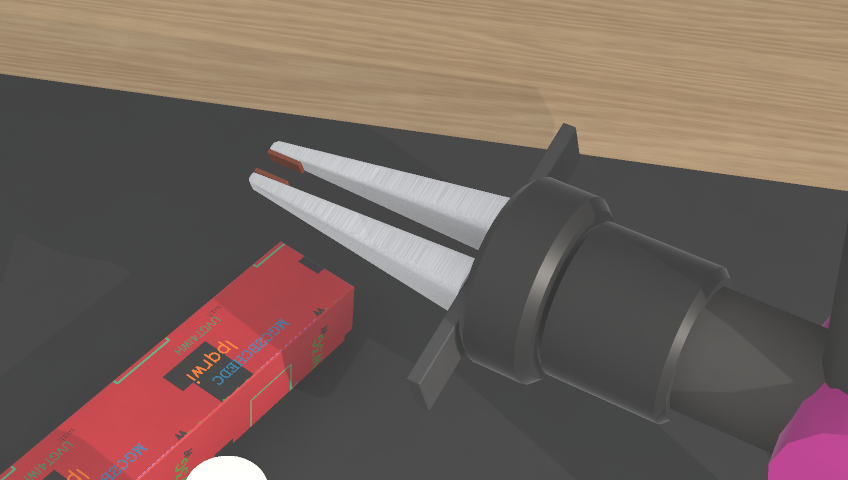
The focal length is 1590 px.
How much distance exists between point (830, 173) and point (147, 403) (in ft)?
4.88

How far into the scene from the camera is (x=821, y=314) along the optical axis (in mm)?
852

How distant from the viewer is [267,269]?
79.5cm

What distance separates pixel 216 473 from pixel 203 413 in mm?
161

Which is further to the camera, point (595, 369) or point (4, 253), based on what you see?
point (4, 253)

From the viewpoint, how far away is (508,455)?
2.533ft

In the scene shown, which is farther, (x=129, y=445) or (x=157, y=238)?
(x=157, y=238)

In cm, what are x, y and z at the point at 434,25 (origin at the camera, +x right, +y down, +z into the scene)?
(1.5, -29.9, 221.5)

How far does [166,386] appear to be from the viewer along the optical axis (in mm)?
740

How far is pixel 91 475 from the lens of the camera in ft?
2.30

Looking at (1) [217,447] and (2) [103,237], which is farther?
(2) [103,237]

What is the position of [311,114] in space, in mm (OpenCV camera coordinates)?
(-146, -163, 2068)

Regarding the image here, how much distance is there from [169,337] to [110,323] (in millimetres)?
65

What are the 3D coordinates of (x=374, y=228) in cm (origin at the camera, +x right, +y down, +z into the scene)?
(-1.9, -0.4, 61.6)

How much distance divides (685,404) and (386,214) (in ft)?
1.13

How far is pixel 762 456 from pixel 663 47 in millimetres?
1492

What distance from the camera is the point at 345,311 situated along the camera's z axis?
79.8 cm

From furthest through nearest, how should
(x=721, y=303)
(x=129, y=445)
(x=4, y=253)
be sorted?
(x=4, y=253)
(x=129, y=445)
(x=721, y=303)

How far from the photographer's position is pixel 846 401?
524 mm

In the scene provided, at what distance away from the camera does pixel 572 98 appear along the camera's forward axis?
212.7 cm

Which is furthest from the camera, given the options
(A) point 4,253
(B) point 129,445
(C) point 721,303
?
(A) point 4,253

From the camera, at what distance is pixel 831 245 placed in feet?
2.92

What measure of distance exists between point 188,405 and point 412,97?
4.597 ft
